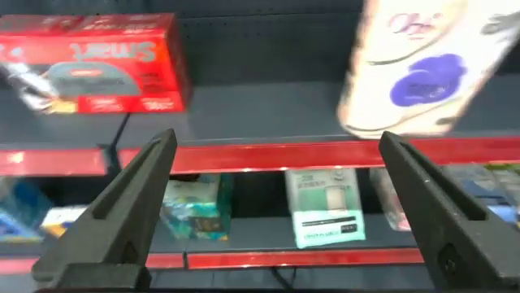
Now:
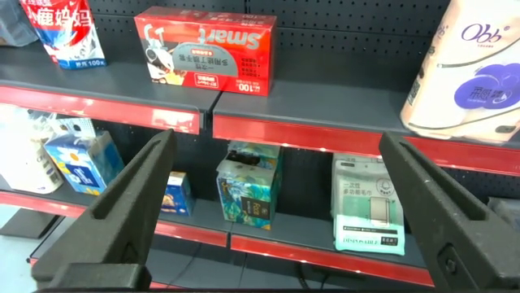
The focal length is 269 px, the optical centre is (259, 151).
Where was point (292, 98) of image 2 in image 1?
[215, 110]
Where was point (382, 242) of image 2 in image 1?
[342, 231]
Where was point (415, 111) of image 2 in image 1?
[350, 112]
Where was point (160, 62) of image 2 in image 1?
[36, 89]
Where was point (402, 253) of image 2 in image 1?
[363, 238]
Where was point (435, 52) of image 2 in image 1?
[362, 47]
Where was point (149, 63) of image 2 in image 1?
[23, 93]
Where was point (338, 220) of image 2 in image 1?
[296, 217]
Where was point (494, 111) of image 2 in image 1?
[432, 105]
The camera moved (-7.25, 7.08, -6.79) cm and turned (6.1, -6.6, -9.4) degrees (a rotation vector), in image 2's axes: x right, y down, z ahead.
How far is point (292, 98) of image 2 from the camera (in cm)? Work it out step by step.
In image 1: (215, 110)
Lens distortion: small
Corrected for the turn = (215, 110) rotated by (-6.1, 6.6, 9.4) degrees = (251, 135)
Shift in x = 251 − 292 = -41 px
Pixels from centre = 251 − 259 = -8 px
Depth = (focal length × move right − pixels from centre × move ahead) ÷ shift = (269 × (-7.25) − (-8) × (-6.79)) ÷ (-41) = (-1950.25 − 54.32) ÷ (-41) = -2004.57 ÷ (-41) = 48.9 cm
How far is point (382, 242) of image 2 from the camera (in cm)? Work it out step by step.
In image 1: (342, 231)
Lens distortion: small
Corrected for the turn = (342, 231) rotated by (-6.1, 6.6, 9.4) degrees = (363, 284)
Shift in y = 284 − 242 = 42 px
Pixels from centre = 284 − 151 = 133 px
Depth = (focal length × move down − pixels from centre × move ahead) ÷ shift = (269 × 7.08 − 133 × (-6.79)) ÷ 42 = (1904.52 − (-903.07)) ÷ 42 = 2807.59 ÷ 42 = 66.8 cm
